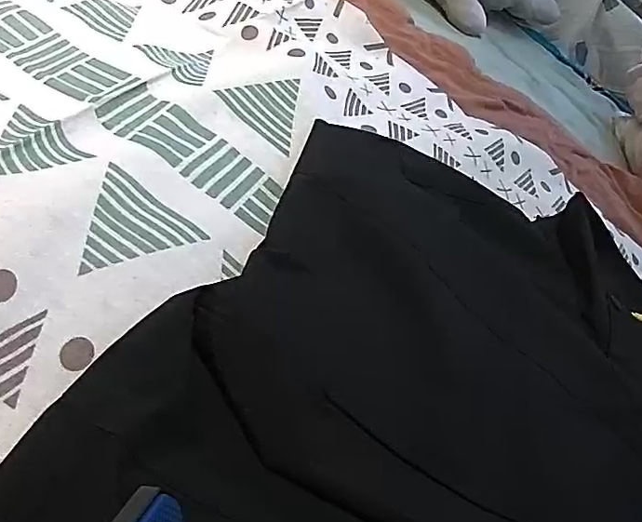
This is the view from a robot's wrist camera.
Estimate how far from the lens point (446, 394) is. 27.0 cm
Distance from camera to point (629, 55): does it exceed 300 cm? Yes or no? no
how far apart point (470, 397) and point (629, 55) 129.3 cm
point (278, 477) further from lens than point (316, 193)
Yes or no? no
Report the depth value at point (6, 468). 15.9 cm
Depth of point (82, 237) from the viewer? 25.8 cm
